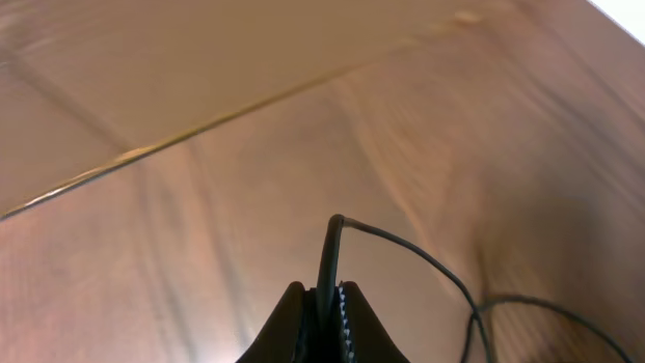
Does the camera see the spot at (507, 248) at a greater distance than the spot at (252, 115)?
No.
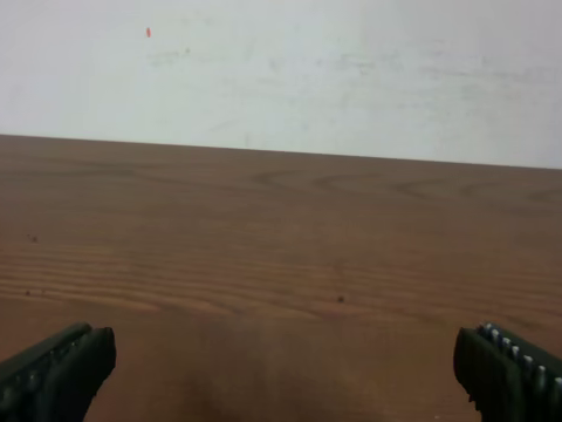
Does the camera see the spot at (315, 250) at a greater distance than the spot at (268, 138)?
No.
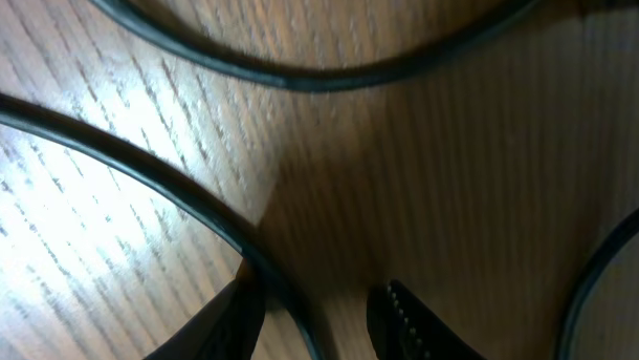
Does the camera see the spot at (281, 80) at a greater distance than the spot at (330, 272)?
No.
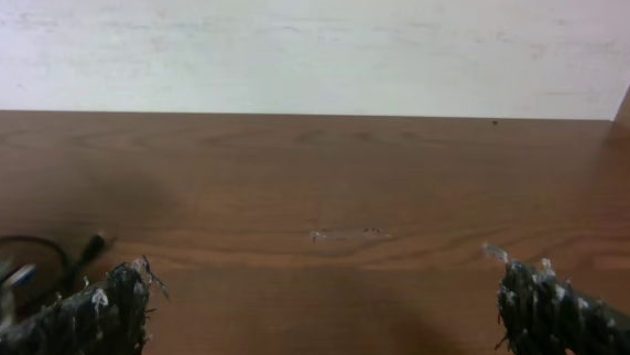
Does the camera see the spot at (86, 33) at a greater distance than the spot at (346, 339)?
Yes.
